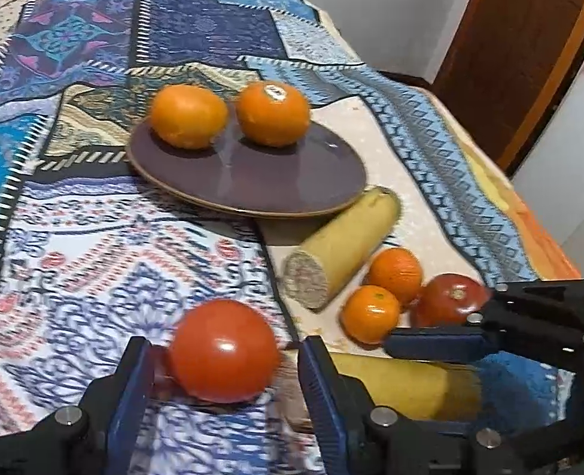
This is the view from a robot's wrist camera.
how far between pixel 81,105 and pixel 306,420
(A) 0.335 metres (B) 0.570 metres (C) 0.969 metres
(A) 0.335 metres
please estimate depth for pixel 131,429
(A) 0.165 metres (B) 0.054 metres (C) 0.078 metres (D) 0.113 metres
(C) 0.078 metres
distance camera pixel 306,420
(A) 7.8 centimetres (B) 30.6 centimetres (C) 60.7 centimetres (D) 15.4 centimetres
(D) 15.4 centimetres
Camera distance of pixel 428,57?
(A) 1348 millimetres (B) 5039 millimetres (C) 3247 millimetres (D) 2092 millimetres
(D) 2092 millimetres
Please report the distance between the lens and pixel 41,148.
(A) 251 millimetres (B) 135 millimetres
(A) 251 millimetres
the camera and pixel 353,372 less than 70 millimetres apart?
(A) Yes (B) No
(B) No
